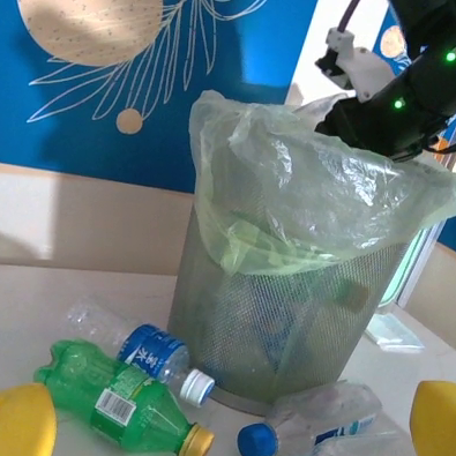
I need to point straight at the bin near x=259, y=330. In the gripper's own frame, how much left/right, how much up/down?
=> In the end effector's frame, pointing the fingers straight at the bin near x=259, y=330 calls for a shift of 0.029 m to the right and 0.196 m down.
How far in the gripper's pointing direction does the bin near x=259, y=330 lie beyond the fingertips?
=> Ignoring sideways offset, the bin is ahead of the fingertips along the tool axis by 0.283 m.
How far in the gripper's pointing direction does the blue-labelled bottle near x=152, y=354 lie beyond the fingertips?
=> Ignoring sideways offset, the blue-labelled bottle near x=152, y=354 is ahead of the fingertips along the tool axis by 0.262 m.
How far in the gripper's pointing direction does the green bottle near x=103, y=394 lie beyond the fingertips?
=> Ignoring sideways offset, the green bottle near x=103, y=394 is ahead of the fingertips along the tool axis by 0.203 m.
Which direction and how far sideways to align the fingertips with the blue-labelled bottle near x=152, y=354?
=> To line the gripper up with the blue-labelled bottle near x=152, y=354, it needs to move 0.070 m to the left.
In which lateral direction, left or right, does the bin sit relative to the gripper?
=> With respect to the fingers, the bin is located on the right.
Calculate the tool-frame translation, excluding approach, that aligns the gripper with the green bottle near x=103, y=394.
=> To line the gripper up with the green bottle near x=103, y=394 in its own frame, it should move 0.101 m to the left and 0.199 m down.
